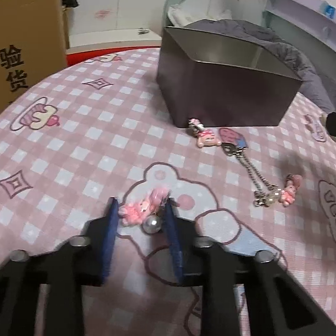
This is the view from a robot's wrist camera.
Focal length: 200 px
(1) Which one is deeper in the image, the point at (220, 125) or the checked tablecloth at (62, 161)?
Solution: The point at (220, 125) is deeper.
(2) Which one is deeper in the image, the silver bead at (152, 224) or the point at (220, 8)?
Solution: The point at (220, 8) is deeper.
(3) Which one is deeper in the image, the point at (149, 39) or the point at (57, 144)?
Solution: The point at (149, 39) is deeper.
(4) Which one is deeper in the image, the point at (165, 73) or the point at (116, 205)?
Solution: The point at (165, 73) is deeper.
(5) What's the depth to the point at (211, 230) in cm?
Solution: Its depth is about 13.0 cm.
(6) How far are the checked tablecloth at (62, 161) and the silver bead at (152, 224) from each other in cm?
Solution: roughly 8.2 cm
